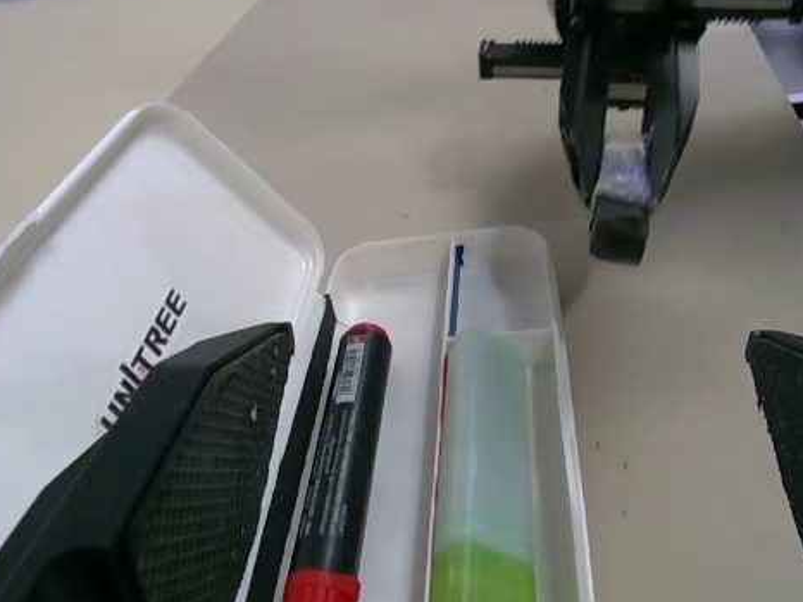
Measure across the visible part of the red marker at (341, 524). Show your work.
Physical span ≈ 1.8 cm
Opposite edges: (302, 516), (364, 529)
Span in pixels = √((364 - 302)² + (529 - 516)²) = 63 px
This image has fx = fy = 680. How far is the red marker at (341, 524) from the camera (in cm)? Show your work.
Distance from the camera = focal length · physical span / span in pixels = 680 · 1.8 / 63 = 19.4 cm
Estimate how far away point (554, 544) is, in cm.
18.9
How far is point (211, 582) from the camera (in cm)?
7.3
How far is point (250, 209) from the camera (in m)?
0.25
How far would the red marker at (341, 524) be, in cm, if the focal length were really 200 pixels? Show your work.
Distance from the camera = focal length · physical span / span in pixels = 200 · 1.8 / 63 = 5.7 cm
